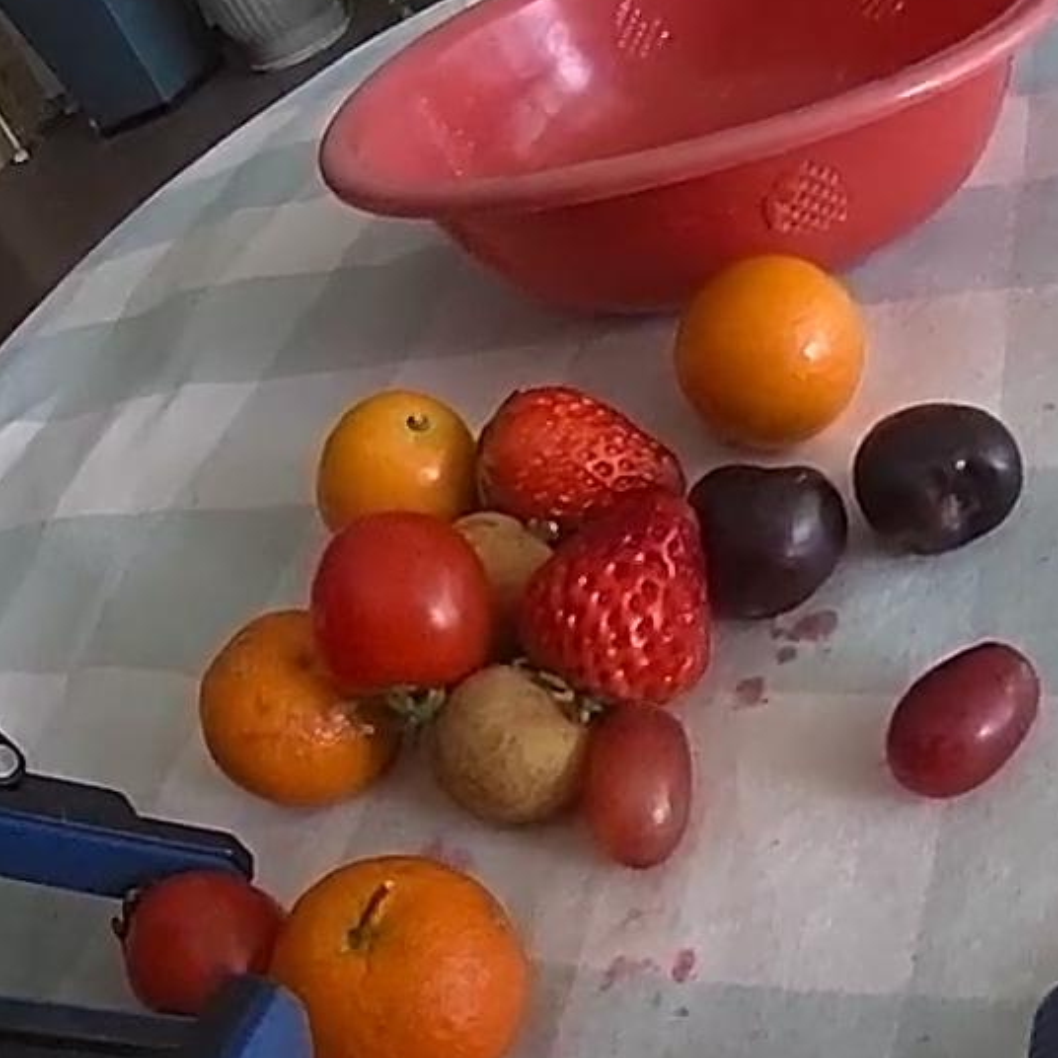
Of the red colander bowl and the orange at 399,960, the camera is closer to the orange.
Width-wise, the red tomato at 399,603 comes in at 31 mm.
